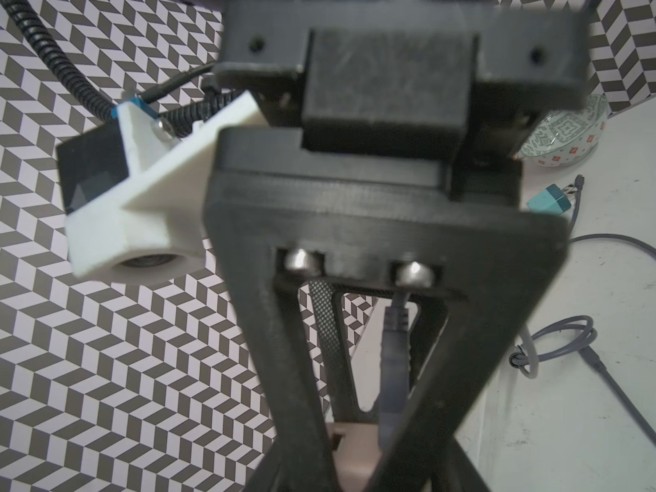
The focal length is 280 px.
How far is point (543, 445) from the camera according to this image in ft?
0.76

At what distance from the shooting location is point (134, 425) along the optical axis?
0.41 meters

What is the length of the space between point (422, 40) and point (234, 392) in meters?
0.54

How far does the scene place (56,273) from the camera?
0.41m

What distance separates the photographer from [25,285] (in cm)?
39.4

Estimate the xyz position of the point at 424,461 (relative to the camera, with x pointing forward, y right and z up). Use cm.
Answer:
(5.4, 2.0, -4.3)

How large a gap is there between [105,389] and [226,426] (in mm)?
180

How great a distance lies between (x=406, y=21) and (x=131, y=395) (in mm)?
535

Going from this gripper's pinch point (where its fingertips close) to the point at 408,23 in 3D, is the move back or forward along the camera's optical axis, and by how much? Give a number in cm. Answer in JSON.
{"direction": "back", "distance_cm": 4.6}

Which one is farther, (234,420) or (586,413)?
(234,420)

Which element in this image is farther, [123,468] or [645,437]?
[123,468]

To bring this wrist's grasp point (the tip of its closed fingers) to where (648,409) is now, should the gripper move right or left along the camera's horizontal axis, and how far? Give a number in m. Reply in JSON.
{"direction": "right", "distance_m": 0.252}

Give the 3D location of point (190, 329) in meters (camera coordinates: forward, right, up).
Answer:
(0.472, -0.227, -0.133)

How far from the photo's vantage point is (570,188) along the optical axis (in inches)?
15.15

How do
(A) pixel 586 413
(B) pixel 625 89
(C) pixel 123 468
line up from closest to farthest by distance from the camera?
(A) pixel 586 413 → (C) pixel 123 468 → (B) pixel 625 89

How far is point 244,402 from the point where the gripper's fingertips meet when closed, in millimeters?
469

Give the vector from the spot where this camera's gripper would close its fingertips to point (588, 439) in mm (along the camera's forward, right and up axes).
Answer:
(119, 218, -100)

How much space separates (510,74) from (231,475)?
591 millimetres

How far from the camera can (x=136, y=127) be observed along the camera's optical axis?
0.10 metres

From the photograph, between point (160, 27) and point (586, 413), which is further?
point (160, 27)

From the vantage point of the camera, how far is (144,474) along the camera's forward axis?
1.321 feet

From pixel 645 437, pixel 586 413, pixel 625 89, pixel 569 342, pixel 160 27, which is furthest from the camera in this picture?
pixel 160 27

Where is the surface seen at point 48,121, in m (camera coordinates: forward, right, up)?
(0.439, -0.392, 0.161)

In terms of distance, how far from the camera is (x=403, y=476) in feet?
0.19

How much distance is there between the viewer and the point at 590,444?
0.21 m

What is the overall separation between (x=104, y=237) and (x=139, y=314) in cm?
41.5

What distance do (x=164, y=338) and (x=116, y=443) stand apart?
139 mm
